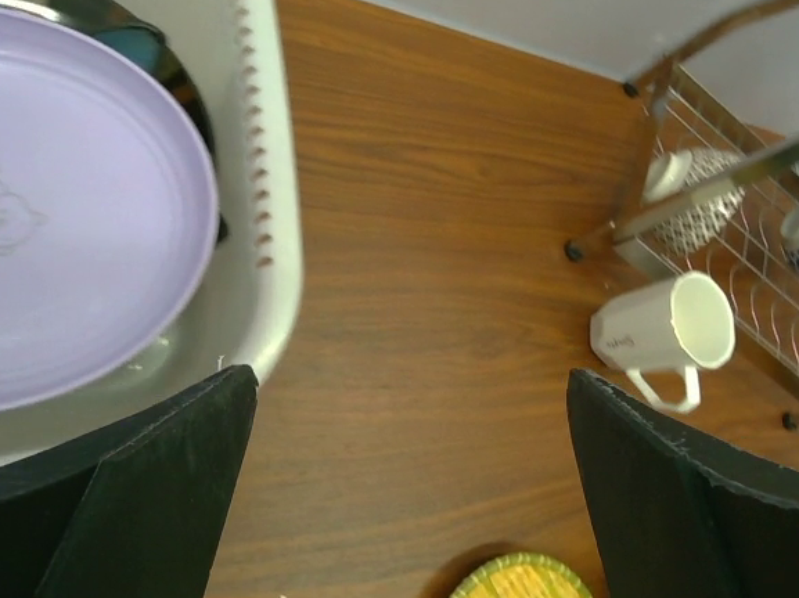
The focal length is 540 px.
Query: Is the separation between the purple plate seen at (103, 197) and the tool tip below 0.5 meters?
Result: Yes
